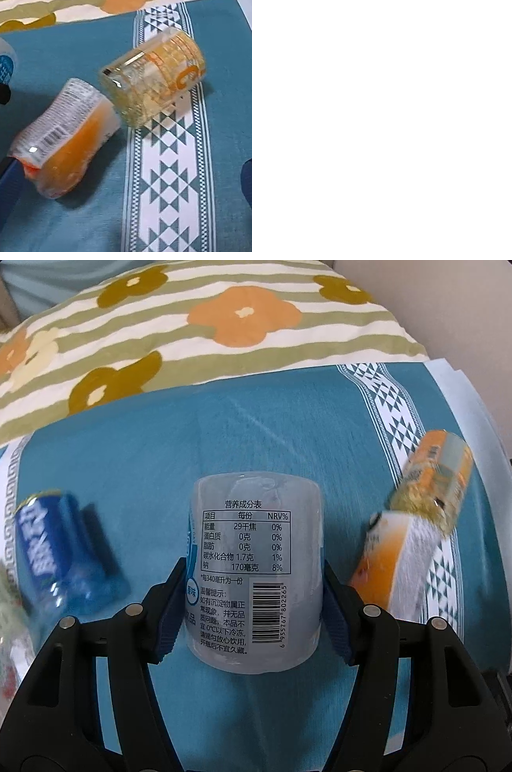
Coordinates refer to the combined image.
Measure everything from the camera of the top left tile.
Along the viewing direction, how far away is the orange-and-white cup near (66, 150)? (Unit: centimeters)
The orange-and-white cup near (66, 150) sits about 18 cm away.
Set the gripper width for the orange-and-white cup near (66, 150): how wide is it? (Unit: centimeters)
roughly 5 cm
